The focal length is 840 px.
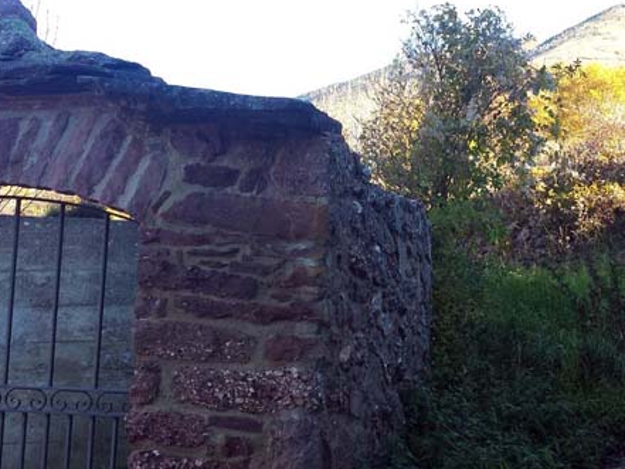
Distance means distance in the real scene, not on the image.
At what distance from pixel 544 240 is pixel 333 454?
30.3ft

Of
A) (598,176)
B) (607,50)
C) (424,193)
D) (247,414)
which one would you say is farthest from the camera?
(607,50)

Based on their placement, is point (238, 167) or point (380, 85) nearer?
point (238, 167)

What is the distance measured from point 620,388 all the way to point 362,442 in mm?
2357

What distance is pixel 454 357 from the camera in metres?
5.82

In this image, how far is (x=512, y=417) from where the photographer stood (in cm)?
493

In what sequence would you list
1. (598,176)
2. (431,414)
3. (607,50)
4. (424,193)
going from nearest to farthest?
(431,414)
(424,193)
(598,176)
(607,50)

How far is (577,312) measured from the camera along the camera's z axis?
644 cm

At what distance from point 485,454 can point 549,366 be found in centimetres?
178

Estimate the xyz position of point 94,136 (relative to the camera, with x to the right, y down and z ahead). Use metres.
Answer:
(-0.90, -0.41, 3.53)

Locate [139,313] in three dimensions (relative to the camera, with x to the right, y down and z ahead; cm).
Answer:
(-72, 33, 353)

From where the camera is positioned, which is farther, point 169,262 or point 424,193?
point 424,193

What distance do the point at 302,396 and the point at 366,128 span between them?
680 cm

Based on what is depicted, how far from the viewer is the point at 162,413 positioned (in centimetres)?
348

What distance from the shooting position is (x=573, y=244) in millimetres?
11961

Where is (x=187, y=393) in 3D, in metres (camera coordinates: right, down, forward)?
(-0.51, 0.65, 3.47)

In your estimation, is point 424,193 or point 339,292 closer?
point 339,292

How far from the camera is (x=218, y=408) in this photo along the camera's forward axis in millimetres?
3439

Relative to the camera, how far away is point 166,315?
11.6 ft

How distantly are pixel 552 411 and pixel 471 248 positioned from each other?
9.12 ft

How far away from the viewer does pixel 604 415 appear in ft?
16.9

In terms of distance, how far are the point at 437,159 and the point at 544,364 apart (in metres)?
3.39

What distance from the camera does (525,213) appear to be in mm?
12675
